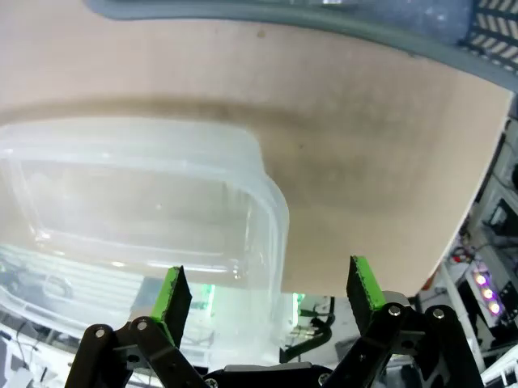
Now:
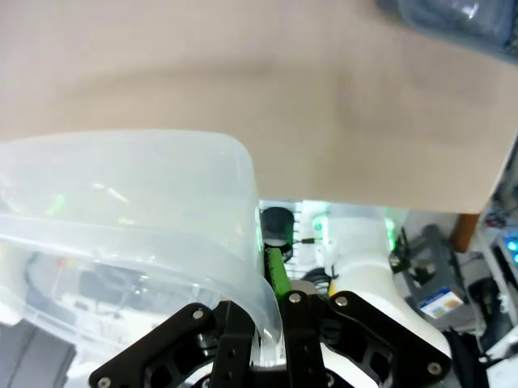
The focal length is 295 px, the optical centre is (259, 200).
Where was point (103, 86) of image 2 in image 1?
out of view
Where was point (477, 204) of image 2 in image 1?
[409, 286]
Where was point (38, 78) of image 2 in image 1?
out of view
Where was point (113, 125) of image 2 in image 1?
out of view
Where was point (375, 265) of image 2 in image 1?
[257, 356]
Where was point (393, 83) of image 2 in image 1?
[239, 118]
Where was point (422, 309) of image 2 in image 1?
hidden
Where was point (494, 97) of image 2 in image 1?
[440, 132]
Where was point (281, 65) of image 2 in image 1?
[77, 105]
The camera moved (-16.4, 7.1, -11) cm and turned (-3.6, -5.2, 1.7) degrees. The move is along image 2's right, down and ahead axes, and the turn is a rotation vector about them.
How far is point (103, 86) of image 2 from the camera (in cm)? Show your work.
Same point in image 1: out of view, so can't triangulate
Depth ≈ 36.1 cm
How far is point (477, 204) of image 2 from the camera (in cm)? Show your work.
Same point in image 1: (409, 286)
Lens distortion: too large to triangulate
Depth ≈ 41.2 cm
